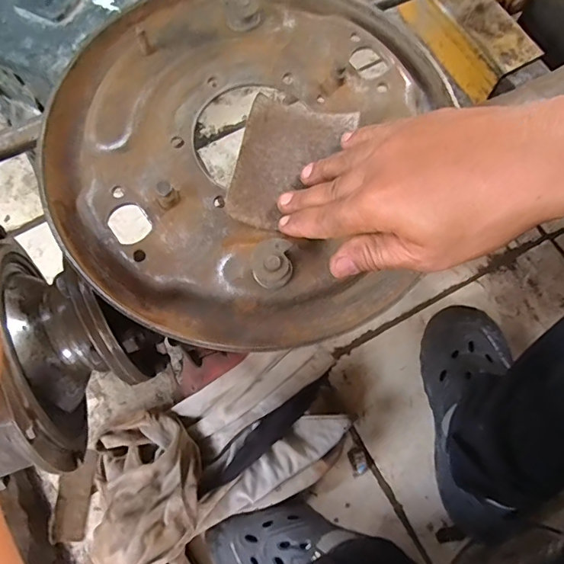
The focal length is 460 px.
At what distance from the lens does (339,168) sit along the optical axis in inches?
11.51

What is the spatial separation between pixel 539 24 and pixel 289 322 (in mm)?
661

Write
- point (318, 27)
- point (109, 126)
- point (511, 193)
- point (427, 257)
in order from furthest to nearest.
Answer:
1. point (318, 27)
2. point (109, 126)
3. point (427, 257)
4. point (511, 193)

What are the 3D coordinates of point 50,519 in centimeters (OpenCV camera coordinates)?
(-29.8, 30.6, 59.2)

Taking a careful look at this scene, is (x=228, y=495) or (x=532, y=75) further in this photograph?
(x=532, y=75)

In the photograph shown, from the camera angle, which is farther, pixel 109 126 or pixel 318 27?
pixel 318 27

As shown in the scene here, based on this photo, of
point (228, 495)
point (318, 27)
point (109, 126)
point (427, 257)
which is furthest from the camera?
point (228, 495)

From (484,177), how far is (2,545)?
0.270m

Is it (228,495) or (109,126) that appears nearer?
(109,126)

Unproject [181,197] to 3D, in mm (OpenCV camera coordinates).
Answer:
(-70, -59, 320)

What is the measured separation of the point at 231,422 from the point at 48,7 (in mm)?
545

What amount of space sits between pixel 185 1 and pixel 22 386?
32.2cm

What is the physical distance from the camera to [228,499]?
1.732 feet

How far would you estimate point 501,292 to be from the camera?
666mm

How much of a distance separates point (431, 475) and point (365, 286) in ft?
1.306

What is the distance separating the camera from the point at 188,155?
0.329m

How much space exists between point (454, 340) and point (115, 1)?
1.963ft

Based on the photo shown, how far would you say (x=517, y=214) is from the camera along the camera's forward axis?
0.680 feet

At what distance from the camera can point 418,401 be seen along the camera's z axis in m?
0.630

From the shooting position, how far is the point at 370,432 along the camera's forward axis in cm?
62.5

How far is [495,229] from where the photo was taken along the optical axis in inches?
8.44

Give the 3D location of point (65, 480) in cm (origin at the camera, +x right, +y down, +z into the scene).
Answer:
(-28.8, 26.5, 61.3)

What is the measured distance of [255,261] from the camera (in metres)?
0.289
